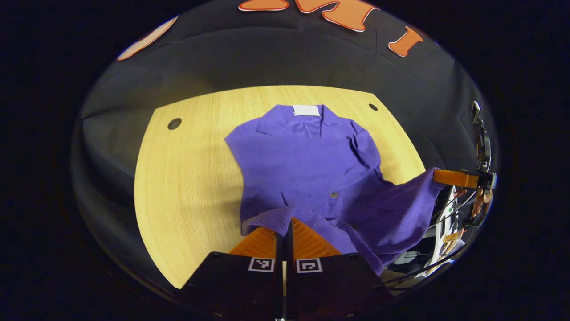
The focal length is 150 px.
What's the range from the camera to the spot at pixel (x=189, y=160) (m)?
About 0.317 meters.
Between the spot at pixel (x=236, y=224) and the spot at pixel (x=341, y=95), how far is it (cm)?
Close to 69.4 centimeters.
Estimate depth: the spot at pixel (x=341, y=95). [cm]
Looks like 55.8 centimeters.
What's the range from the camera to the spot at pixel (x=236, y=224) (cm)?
Roughly 26.8 centimeters from the viewpoint.
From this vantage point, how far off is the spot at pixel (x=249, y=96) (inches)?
Approximately 18.0 inches.
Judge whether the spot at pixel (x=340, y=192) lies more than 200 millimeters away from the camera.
Yes.
